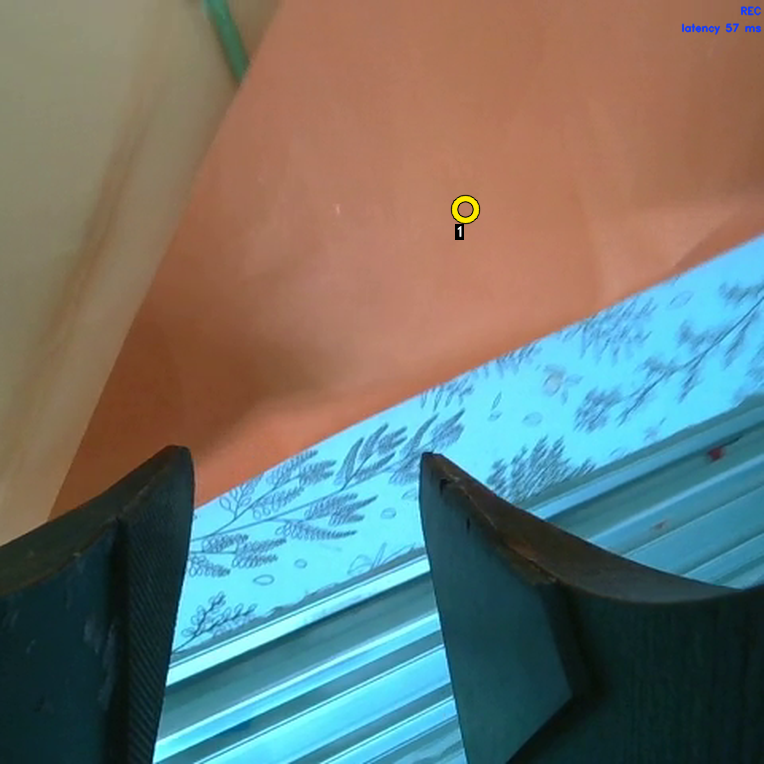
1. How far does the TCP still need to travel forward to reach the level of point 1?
0.083 m
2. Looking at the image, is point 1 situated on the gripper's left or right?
Right
